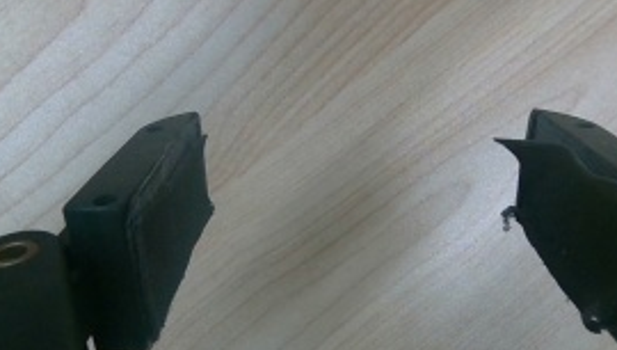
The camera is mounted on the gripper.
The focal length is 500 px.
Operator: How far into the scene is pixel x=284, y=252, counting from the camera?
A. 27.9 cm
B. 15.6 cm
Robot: B
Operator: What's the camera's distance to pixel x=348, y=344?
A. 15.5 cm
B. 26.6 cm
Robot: A
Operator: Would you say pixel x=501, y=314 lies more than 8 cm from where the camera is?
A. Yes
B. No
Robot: A
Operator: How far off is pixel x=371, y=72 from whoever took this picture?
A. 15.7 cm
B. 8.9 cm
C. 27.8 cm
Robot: A
